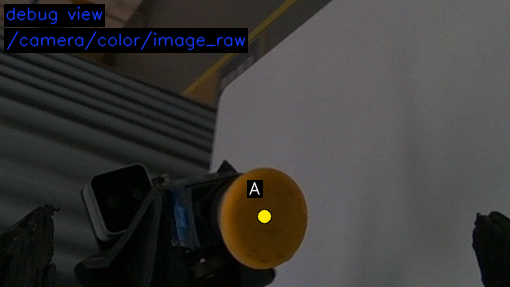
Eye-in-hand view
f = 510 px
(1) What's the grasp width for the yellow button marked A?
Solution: 3.1 cm
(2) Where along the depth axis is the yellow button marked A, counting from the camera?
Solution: 16.7 cm from the camera.
